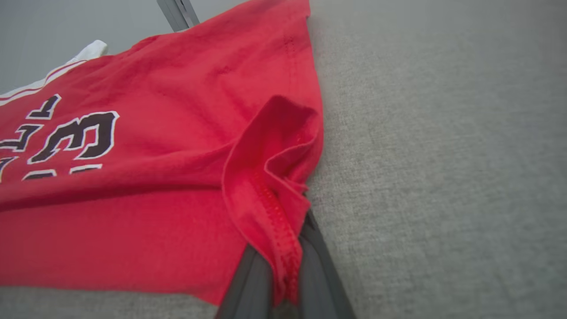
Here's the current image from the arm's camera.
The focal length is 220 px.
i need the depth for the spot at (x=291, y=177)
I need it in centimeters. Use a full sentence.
From the lens, the spot at (x=291, y=177) is about 9.9 cm away.
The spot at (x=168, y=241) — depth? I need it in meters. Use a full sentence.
From where the picture was taken, the spot at (x=168, y=241) is about 0.098 m away.
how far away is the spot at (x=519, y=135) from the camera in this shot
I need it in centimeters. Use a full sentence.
The camera sees the spot at (x=519, y=135) at a depth of 9.6 cm.
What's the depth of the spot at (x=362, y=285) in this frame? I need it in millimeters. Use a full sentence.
Measured from the camera, the spot at (x=362, y=285) is 77 mm away.
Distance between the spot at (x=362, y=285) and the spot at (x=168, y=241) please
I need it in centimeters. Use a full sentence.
The direct distance between the spot at (x=362, y=285) and the spot at (x=168, y=241) works out to 8.3 cm.
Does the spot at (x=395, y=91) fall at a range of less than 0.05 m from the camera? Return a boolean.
False
